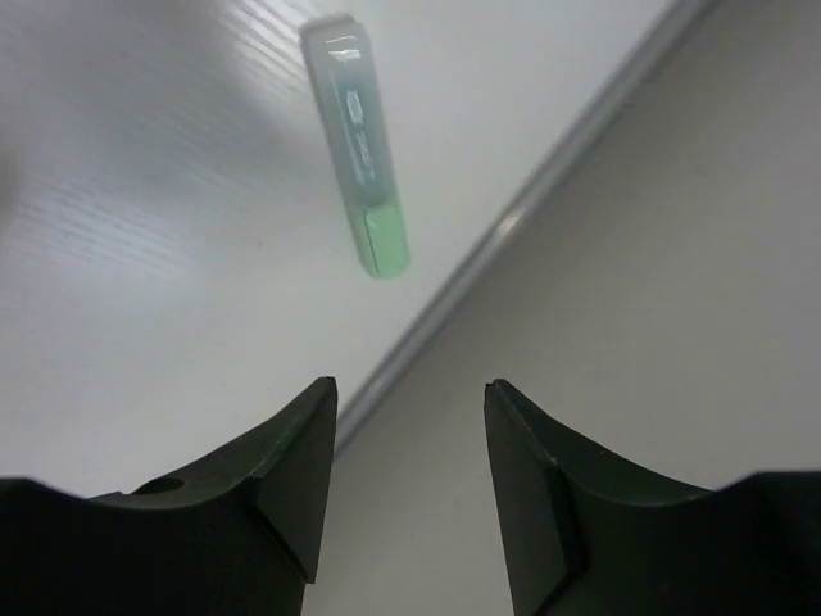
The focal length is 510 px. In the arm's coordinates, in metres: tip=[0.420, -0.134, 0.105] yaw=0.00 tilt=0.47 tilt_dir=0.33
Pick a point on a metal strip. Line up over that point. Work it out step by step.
Metal strip: pixel (513, 226)
Going straight down, the gripper lands at: (297, 208)
Offset right in the image ≈ 0.138 m
Offset up in the image ≈ -0.054 m
Image right, in the arm's axes = (cos(yaw), sin(yaw)) = (cos(0.00), sin(0.00)) = (1.000, 0.000)
Image up, in the arm's axes = (-sin(yaw), cos(yaw)) = (0.000, 1.000)
Move = offset right * image right + offset up * image up = 0.138 * (1.000, 0.000) + (-0.054) * (0.000, 1.000) = (0.138, -0.054) m
New position = tip + move = (0.420, -0.134) + (0.138, -0.054) = (0.558, -0.188) m
Distance to move = sqrt(0.138^2 + (-0.054)^2) = 0.148 m
Lined up already (within 0.02 m)? 0.148 >= 0.02, so no
